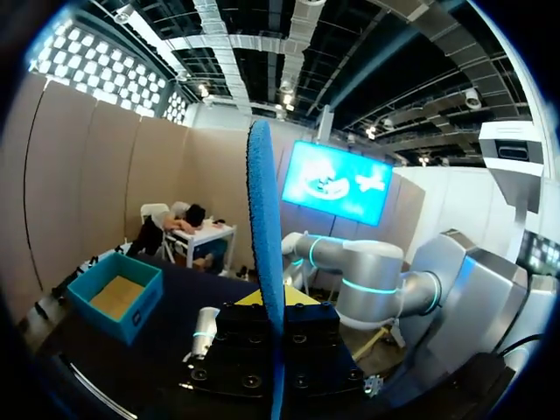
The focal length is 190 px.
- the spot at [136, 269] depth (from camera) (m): 0.65
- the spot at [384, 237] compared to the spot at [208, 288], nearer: spot at [208, 288]
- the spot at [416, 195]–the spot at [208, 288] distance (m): 2.84
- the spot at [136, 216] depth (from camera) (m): 1.99
